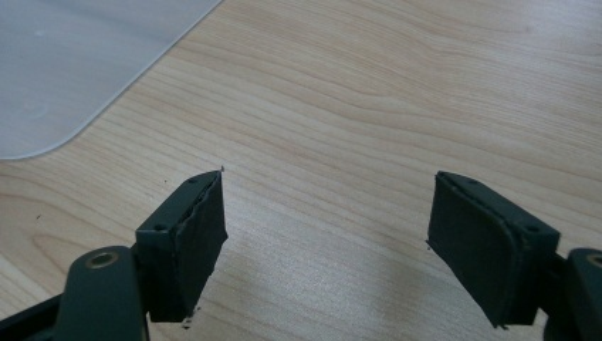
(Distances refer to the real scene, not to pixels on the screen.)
The vector from point (562, 263) to point (90, 240) has a length of 14.3 cm.
The vector from point (122, 16) to point (412, 284) has a length of 21.4 cm.
The vector from point (56, 132) to point (506, 299) has a length of 17.9 cm.
Measured from the camera, point (90, 240) sits behind point (562, 263) by 5.3 cm.
